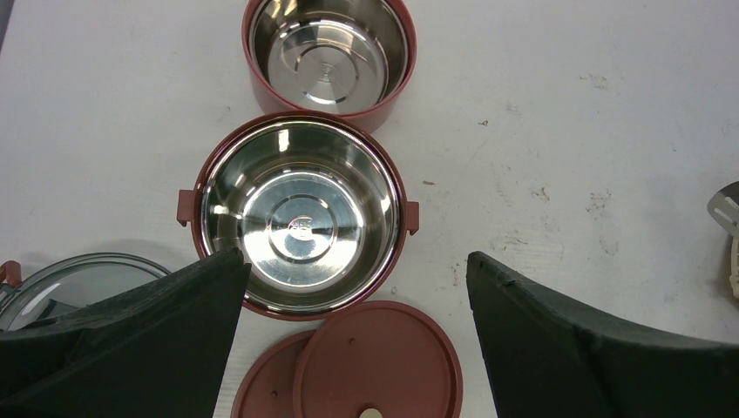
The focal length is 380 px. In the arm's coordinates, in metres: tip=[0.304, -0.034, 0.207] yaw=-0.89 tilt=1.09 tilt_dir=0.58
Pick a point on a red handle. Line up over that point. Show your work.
Red handle: at (186, 204)
Where the gripper would land: (324, 273)
Offset right in the image ~ -0.094 m
Offset up in the image ~ 0.039 m
Image right, in the arm's axes = (cos(yaw), sin(yaw)) = (cos(-0.89), sin(-0.89)) = (0.629, -0.777)
Image up, in the arm's axes = (-sin(yaw), cos(yaw)) = (0.777, 0.629)
Move = offset right * image right + offset up * image up = -0.094 * (0.629, -0.777) + 0.039 * (0.777, 0.629) = (-0.029, 0.098) m
Goal = tip + move = (0.304, -0.034) + (-0.029, 0.098) = (0.275, 0.064) m
Distance to move = sqrt((-0.029)**2 + 0.098**2) = 0.102 m
Lined up already (within 0.02 m)? 0.102 >= 0.02, so no
